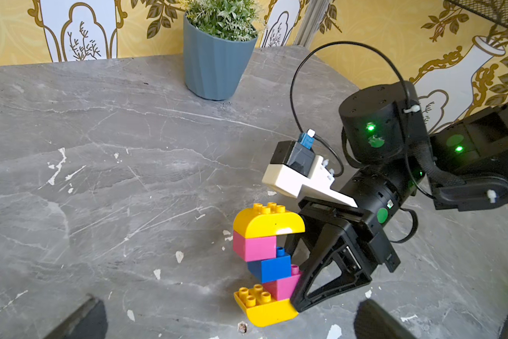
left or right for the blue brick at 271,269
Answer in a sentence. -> In this image, the blue brick at 271,269 sits on the gripper's right.
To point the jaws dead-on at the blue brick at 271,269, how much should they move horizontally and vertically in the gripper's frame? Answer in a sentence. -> The alignment correction needed for the blue brick at 271,269 in the tool frame is 4.0 centimetres right and 9.3 centimetres down.
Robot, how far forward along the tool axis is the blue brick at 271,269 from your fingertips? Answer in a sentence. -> Projected onto the approach axis, the distance from the fingertips to the blue brick at 271,269 comes to 10.5 centimetres.
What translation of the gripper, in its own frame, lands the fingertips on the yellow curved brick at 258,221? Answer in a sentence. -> The TCP reaches the yellow curved brick at 258,221 after a tool-frame translation of 2.7 centimetres right, 4.7 centimetres down and 11.1 centimetres forward.
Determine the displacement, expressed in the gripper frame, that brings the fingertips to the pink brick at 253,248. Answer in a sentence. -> The hand-frame displacement from the fingertips to the pink brick at 253,248 is 2.3 centimetres right, 6.9 centimetres down and 10.4 centimetres forward.
